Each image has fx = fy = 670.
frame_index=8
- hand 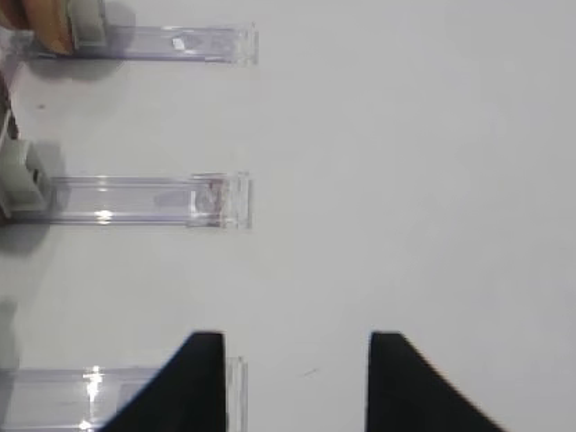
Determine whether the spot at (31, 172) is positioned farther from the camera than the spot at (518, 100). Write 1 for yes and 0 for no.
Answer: 0
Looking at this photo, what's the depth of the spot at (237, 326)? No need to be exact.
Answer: 359mm.
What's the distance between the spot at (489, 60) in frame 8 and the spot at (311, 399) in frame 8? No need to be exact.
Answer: 301mm.
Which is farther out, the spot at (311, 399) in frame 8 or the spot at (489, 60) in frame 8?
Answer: The spot at (489, 60) in frame 8.
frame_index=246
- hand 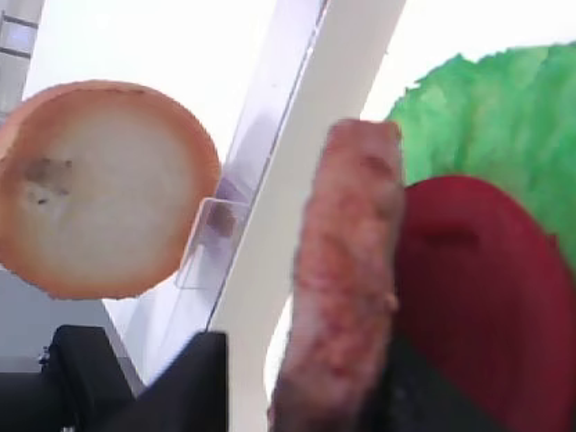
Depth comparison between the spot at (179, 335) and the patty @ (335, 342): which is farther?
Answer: The spot at (179, 335).
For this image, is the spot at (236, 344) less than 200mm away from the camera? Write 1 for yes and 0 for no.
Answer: 0
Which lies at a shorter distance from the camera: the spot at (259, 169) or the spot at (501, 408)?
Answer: The spot at (501, 408).
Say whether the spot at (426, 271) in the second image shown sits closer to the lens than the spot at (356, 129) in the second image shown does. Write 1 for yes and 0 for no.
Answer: 0
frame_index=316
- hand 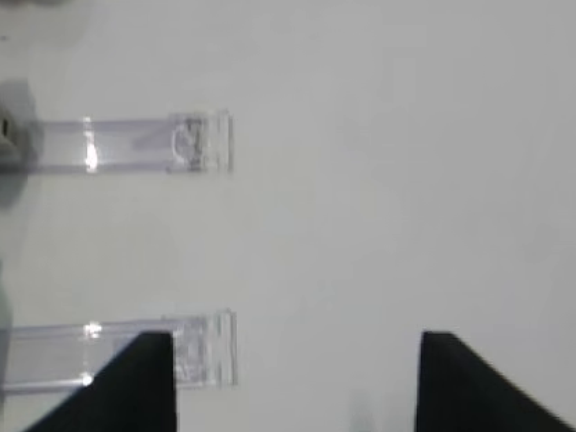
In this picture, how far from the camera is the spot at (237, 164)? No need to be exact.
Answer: 396mm.
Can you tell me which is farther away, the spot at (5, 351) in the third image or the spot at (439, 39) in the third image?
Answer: The spot at (439, 39) in the third image.
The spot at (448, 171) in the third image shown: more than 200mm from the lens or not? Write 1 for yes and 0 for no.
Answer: 1
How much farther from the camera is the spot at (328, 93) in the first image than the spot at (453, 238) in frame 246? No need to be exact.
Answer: 321mm.
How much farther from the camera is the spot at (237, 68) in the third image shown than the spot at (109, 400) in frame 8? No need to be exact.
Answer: 96mm.
